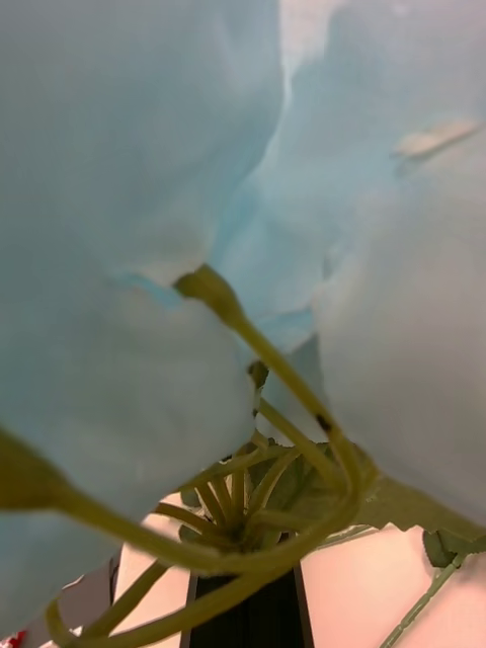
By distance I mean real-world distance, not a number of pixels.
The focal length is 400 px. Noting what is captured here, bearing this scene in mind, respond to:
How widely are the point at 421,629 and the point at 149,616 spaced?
28.3 cm

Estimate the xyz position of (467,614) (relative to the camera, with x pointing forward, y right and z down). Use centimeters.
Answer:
(31.7, 18.5, 23.2)

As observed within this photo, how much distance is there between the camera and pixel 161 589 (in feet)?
1.497

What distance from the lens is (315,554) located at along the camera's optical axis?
41.3 centimetres

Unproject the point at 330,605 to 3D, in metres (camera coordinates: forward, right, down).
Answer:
(0.365, 0.086, 0.261)

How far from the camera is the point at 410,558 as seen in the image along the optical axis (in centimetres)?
36.9

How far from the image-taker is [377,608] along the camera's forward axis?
13.67 inches

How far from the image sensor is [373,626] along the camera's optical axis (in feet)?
1.107

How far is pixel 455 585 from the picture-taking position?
336mm

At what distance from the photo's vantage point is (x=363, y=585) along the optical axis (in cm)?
36.7

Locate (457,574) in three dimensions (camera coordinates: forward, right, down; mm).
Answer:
(342, 191, 217)

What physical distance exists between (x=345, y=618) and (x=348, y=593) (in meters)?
0.020

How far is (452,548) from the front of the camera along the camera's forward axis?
1.176 ft

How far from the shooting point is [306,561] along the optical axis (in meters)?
0.412
